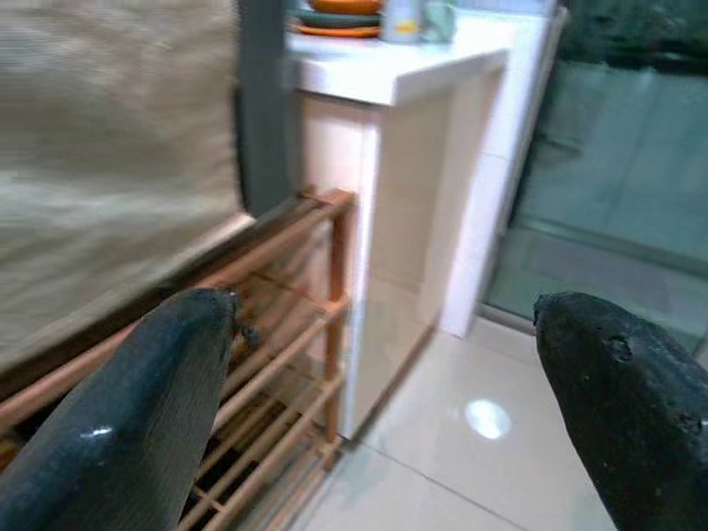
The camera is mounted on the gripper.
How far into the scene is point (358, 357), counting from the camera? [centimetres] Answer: About 80.3 centimeters
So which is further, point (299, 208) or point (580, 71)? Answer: Point (580, 71)
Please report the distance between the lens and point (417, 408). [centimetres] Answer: About 103.4 centimeters
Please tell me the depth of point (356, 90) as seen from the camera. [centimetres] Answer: About 54.9 centimeters
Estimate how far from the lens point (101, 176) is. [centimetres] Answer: About 30.6 centimeters
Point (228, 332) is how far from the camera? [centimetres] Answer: About 9.5 centimeters
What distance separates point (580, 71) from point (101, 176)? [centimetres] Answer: About 113.2 centimeters
